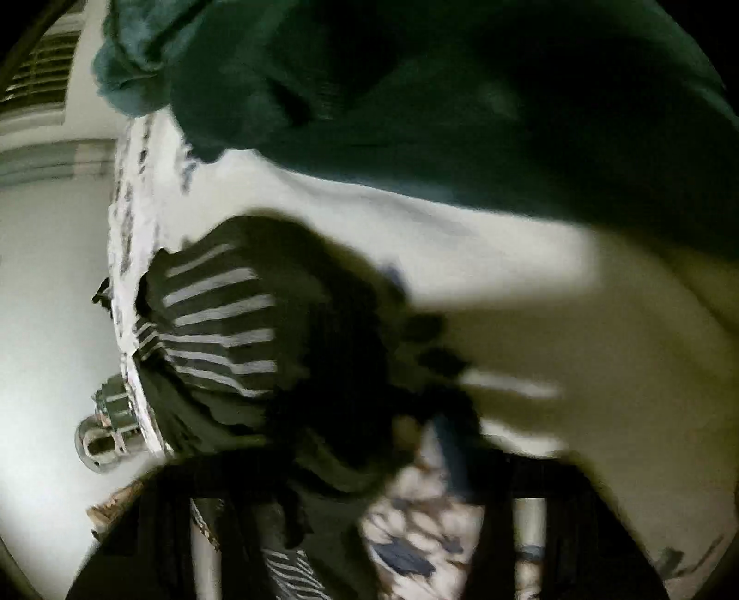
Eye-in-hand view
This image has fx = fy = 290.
Find the distance between the spot at (454, 217) and the spot at (521, 425). Measure in m.
Answer:
It's about 0.081 metres.
Guess how far the spot at (408, 377) is from the lens. Measure in m.
Answer:
The depth is 0.117 metres.
Could you figure out which of the spot at (261, 241) and the spot at (521, 425) is farther away?
Answer:
The more distant is the spot at (261, 241).
Range to the spot at (414, 245)? Measure in m.
Answer:
Roughly 0.103 metres.
